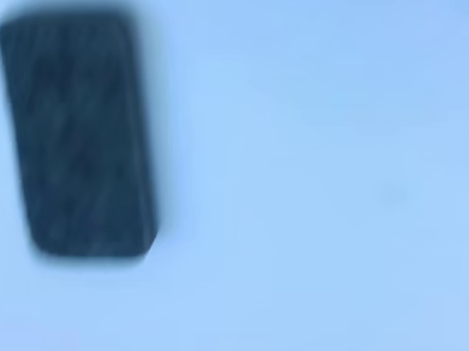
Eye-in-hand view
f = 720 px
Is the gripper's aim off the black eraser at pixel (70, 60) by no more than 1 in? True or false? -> False.
